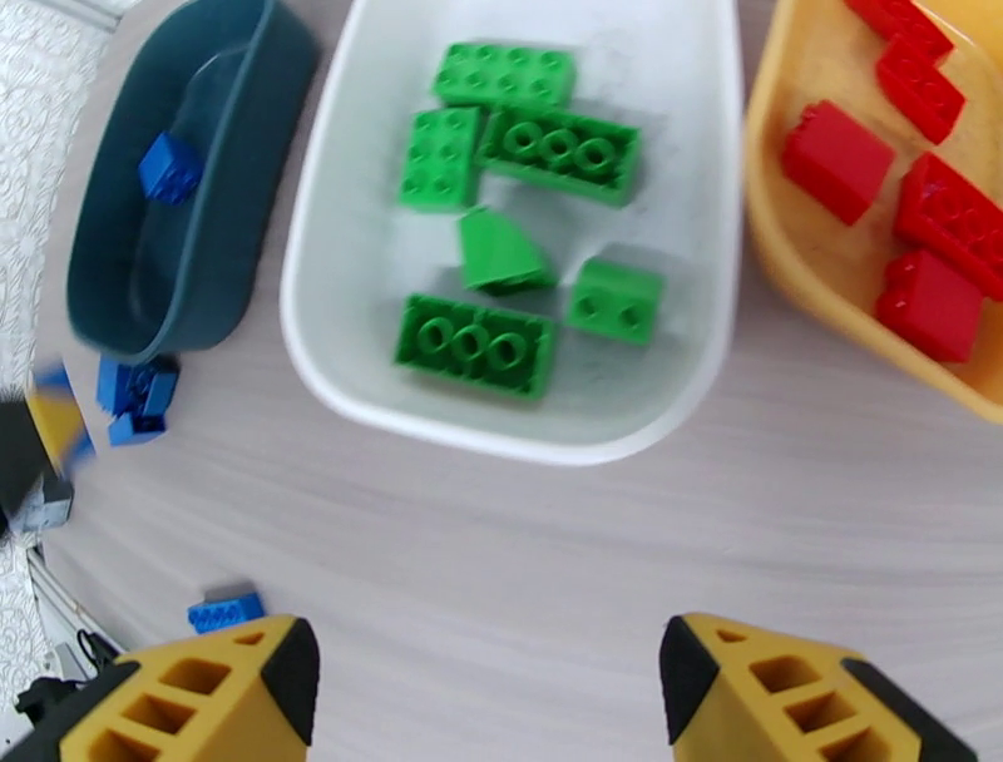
If a tool must reach the small blue studded plastic brick at pixel [172, 164] from the side facing the green brick at pixel [499, 350], is that right or left, from the camera's view? -> right
To line the green brick at pixel [499, 350] up horizontally with the small blue studded plastic brick at pixel [172, 164] in the image, which way should it slide, right or left? -> left
